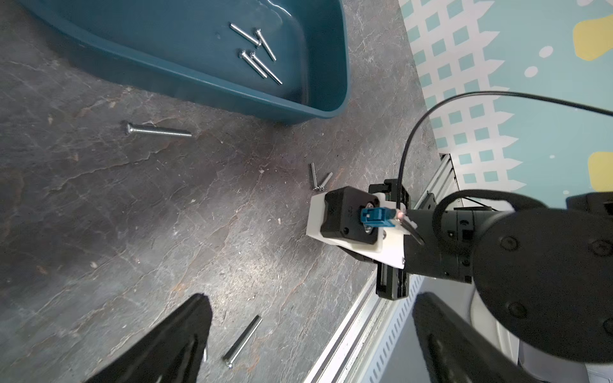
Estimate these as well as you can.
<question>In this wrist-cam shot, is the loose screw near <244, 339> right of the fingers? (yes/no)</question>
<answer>no</answer>
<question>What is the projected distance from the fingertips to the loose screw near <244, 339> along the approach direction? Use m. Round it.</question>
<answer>Something like 0.05 m.</answer>
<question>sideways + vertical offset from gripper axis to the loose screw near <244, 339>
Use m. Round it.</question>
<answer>Move the gripper 0.06 m left and 0.12 m down.</answer>
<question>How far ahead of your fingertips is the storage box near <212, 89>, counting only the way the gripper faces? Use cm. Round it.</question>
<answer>9 cm from the fingertips.</answer>
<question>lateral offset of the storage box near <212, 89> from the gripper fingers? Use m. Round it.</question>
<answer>About 0.06 m left.</answer>
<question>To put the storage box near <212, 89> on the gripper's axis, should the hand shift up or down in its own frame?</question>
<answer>To aim directly at the storage box near <212, 89>, the end effector must shift, in its own frame, up.</answer>
